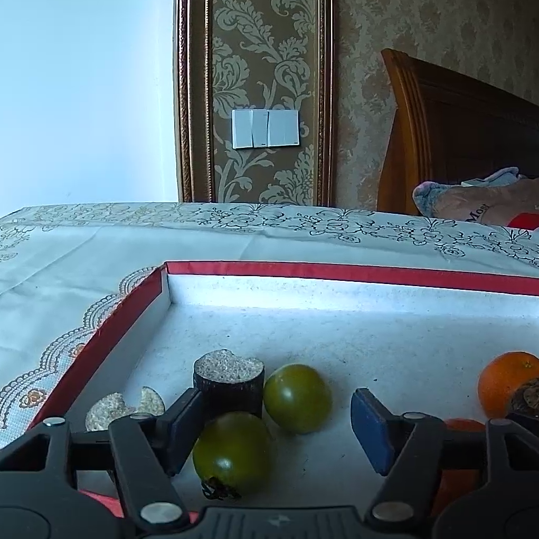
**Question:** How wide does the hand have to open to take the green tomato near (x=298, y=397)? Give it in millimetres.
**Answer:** 33 mm

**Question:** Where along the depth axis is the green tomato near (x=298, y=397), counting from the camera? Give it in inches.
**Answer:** 6.8 in

